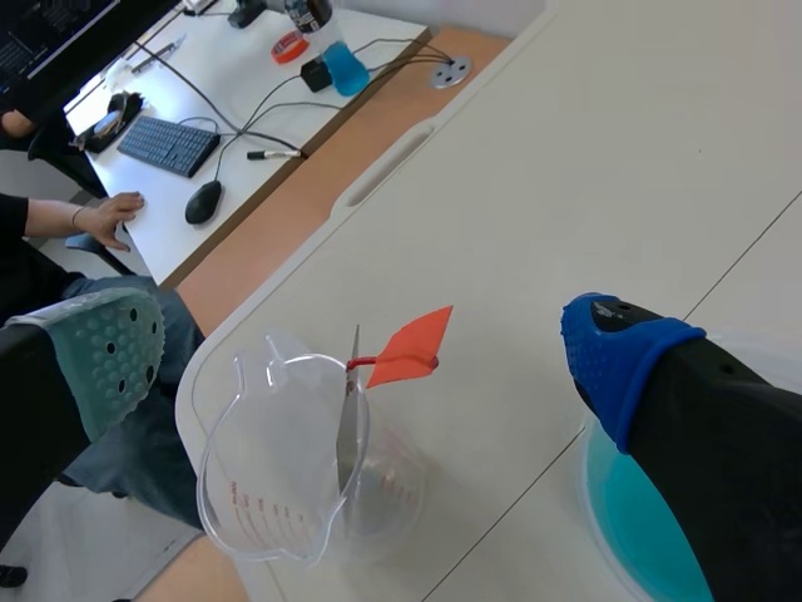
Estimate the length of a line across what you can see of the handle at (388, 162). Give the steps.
Real size ≈ 12.7 cm
Opposite edges: (332, 216), (433, 119)
Size in pixels = sqrt((433 - 332)^2 + (216 - 119)^2) = 140 px
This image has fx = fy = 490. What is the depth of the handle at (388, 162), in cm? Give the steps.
Distance from the camera = focal length * real size / size in pixels = 490 * 12.7 / 140 = 44.5 cm
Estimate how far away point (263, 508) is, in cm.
23.5
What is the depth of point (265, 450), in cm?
26.1
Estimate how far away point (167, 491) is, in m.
1.096
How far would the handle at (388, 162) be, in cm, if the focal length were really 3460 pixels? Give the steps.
Distance from the camera = focal length * real size / size in pixels = 3460 * 12.7 / 140 = 313.9 cm
